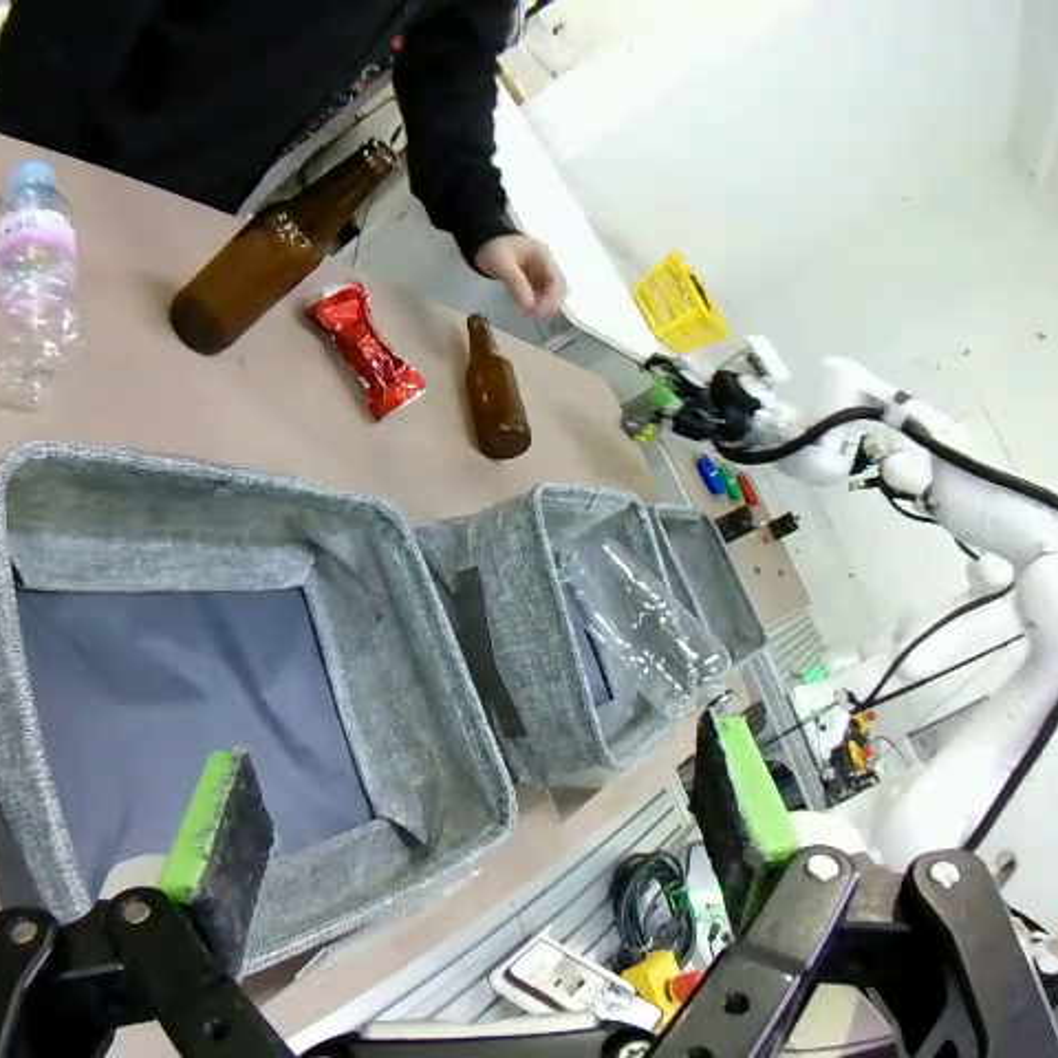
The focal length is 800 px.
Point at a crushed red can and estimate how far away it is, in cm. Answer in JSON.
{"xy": [391, 380], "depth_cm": 65.7}
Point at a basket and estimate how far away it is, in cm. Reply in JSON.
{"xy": [679, 314], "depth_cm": 231.5}
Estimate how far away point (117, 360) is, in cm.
47.0
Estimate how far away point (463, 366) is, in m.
0.880
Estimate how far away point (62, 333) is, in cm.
41.5
